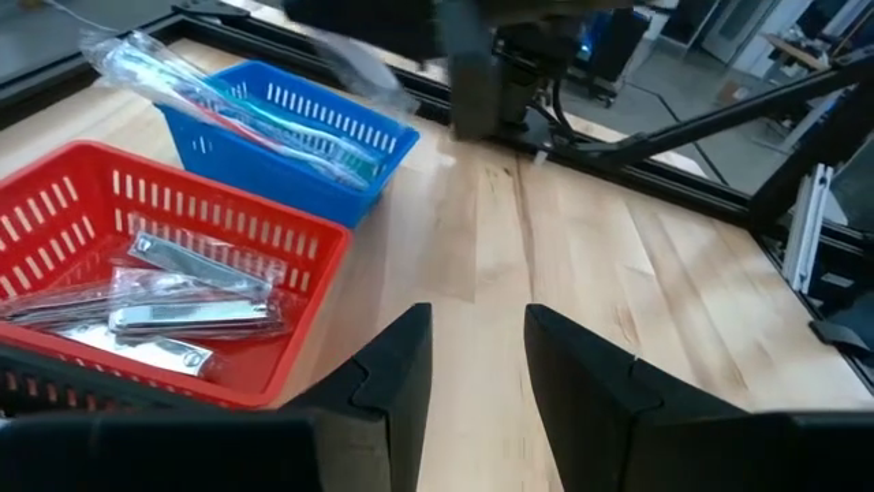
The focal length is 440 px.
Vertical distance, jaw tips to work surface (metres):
0.142
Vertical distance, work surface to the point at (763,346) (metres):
0.000
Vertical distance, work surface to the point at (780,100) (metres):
0.148
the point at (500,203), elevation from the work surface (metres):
0.000
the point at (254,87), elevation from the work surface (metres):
0.038
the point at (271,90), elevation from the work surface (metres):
0.037
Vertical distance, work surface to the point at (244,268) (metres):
0.016
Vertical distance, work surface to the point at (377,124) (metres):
0.048
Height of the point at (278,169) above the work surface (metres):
0.049
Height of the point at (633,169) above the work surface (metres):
0.019
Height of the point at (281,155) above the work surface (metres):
0.051
